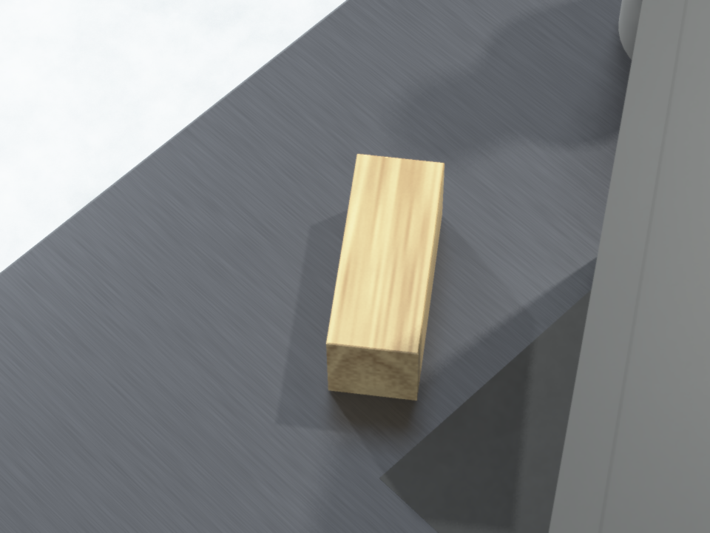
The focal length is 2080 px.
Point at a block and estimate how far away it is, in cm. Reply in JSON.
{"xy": [385, 277], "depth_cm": 77.6}
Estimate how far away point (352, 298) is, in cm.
77.2
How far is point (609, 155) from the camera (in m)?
0.849
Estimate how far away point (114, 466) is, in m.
0.778
